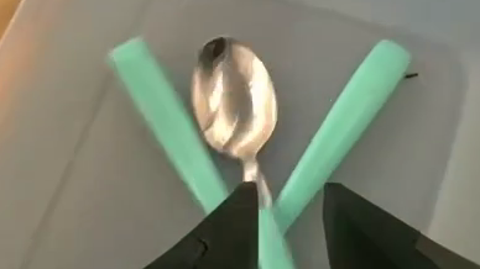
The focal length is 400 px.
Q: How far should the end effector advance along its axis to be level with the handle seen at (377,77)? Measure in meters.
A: ~0.083 m
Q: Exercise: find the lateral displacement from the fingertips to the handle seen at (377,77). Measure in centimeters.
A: right: 4.5 cm
